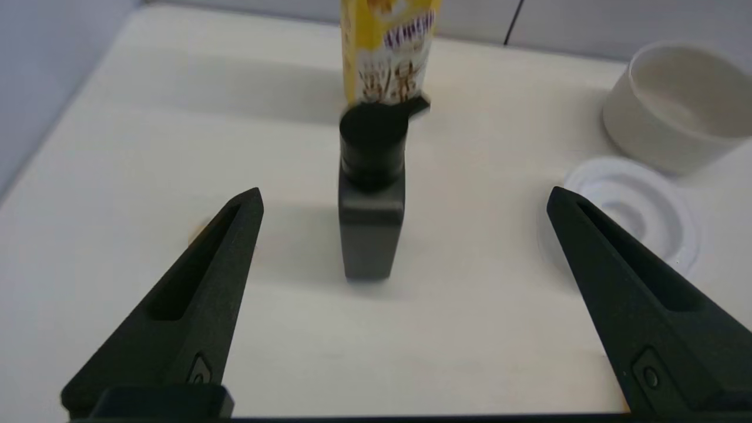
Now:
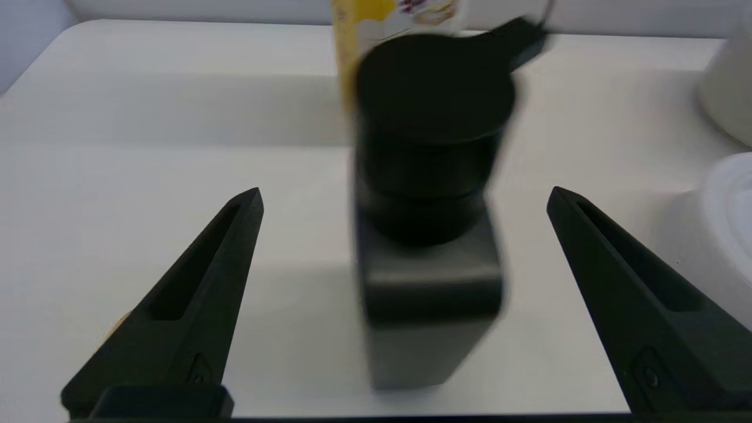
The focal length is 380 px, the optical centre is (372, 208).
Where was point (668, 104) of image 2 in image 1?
[580, 115]
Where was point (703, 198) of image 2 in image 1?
[565, 184]
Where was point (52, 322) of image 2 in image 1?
[148, 226]
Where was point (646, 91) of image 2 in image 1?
[568, 103]
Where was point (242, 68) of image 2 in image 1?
[269, 56]
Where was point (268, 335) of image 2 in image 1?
[284, 245]
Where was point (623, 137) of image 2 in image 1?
[541, 136]
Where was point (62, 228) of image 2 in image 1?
[146, 167]
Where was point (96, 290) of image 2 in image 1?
[173, 209]
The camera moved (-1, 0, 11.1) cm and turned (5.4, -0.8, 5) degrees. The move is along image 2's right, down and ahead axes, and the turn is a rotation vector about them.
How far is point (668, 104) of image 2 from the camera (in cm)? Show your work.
Same point in image 1: (580, 115)
Lens distortion: small
Corrected for the turn = (580, 115) rotated by (-5.4, 0.8, -5) degrees = (575, 134)
Disparity in x = 575 - 668 = -93 px
Pixels from centre = 575 - 372 = 203 px
Depth = (focal length · move right - pixels from centre · move ahead) / disparity = (380 · (-1) - 203 · 11.1) / (-93) = (-380 - 2253.3) / (-93) = -2633.3 / (-93) = 28.3 cm
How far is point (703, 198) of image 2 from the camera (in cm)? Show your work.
Same point in image 1: (565, 184)
Lens distortion: small
Corrected for the turn = (565, 184) rotated by (-5.4, 0.8, -5) degrees = (570, 203)
Disparity in x = 570 - 703 = -133 px
Pixels from centre = 570 - 372 = 198 px
Depth = (focal length · move right - pixels from centre · move ahead) / disparity = (380 · (-1) - 198 · 11.1) / (-133) = (-380 - 2197.8) / (-133) = -2577.8 / (-133) = 19.4 cm
